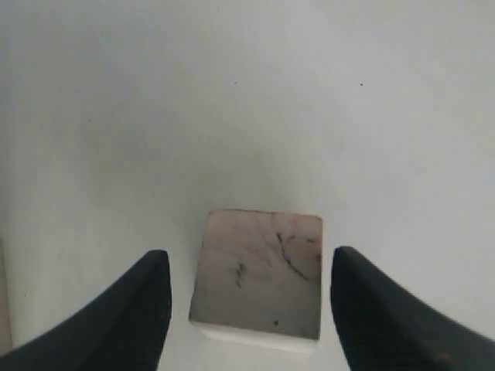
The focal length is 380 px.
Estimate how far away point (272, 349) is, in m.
0.150
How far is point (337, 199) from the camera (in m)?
0.184
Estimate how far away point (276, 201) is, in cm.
18.5
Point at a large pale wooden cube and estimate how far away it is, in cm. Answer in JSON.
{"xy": [257, 295], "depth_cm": 12.3}
